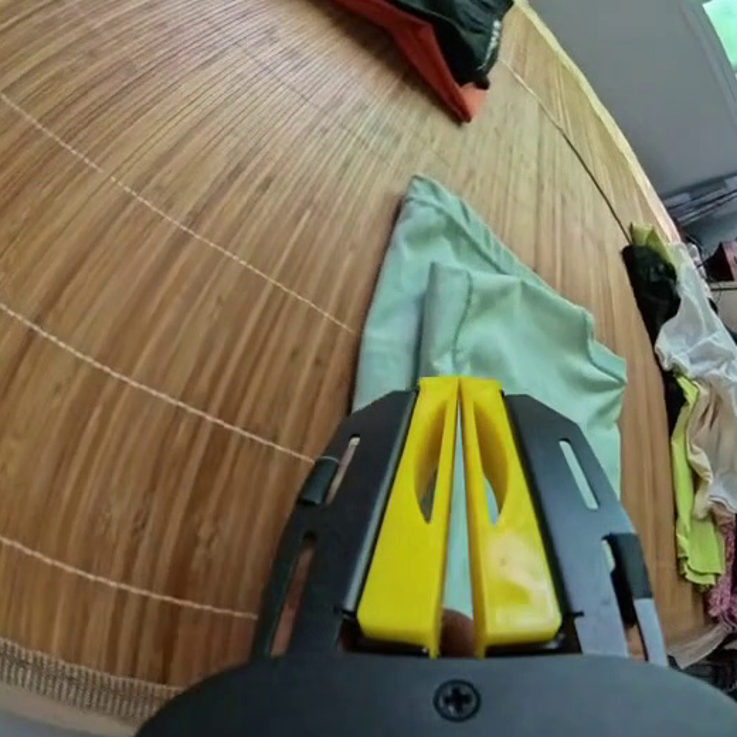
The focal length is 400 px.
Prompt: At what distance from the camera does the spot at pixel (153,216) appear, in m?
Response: That's 0.146 meters.

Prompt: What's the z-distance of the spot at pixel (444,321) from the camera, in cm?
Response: 20.4 centimeters.

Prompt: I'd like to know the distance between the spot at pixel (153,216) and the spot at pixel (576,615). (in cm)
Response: About 18.5 centimeters apart.

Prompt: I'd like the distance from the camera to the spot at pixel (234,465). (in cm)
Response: About 14.1 centimeters.

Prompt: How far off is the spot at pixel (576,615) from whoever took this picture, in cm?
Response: Approximately 5.4 centimeters.

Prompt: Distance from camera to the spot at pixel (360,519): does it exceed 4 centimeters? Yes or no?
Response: yes

